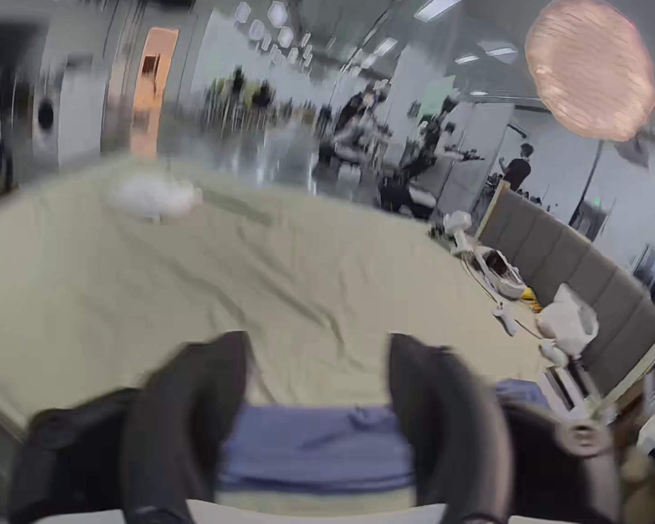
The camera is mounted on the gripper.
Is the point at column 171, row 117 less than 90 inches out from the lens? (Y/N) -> N
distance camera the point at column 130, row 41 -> roughly 143.4 inches
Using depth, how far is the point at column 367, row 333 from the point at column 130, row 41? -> roughly 327.3 inches
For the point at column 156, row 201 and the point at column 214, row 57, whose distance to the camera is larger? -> the point at column 214, row 57
